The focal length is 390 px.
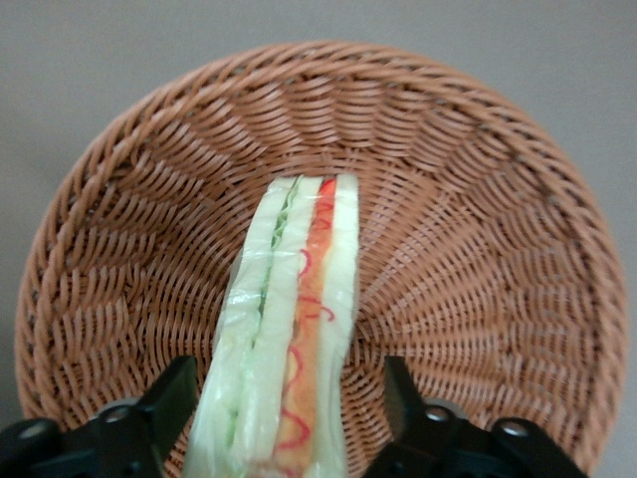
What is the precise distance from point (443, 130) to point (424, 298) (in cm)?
9.4

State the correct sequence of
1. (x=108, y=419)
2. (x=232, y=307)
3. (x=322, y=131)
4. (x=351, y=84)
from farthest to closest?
(x=322, y=131), (x=351, y=84), (x=232, y=307), (x=108, y=419)

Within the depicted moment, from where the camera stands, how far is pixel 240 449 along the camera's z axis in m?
0.115

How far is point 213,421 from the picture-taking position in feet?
0.400

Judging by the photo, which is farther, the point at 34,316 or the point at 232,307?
the point at 34,316

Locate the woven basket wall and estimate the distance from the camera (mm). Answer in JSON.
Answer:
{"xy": [477, 250], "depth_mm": 220}

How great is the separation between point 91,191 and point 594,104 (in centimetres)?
27.4

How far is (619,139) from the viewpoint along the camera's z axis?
22.7 cm

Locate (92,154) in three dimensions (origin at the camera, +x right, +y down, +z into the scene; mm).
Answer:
(-101, -39, 169)

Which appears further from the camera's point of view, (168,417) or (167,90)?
(167,90)

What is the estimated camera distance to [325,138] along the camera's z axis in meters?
0.206

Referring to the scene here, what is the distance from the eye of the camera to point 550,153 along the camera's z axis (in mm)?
174

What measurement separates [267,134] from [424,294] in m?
0.125

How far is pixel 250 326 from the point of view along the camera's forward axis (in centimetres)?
14.3

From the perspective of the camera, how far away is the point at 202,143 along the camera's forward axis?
0.191 m

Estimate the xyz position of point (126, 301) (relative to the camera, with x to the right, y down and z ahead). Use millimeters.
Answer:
(-110, 32, 218)

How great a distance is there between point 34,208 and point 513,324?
0.942 feet

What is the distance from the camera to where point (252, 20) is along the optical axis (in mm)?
213

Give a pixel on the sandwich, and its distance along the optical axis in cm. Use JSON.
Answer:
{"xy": [294, 298], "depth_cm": 14.9}
